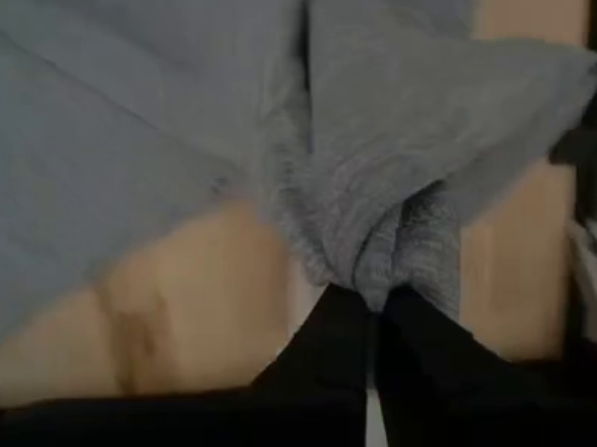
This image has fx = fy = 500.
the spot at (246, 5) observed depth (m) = 0.300
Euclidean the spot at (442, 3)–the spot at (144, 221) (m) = 0.240
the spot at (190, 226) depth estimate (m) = 0.345
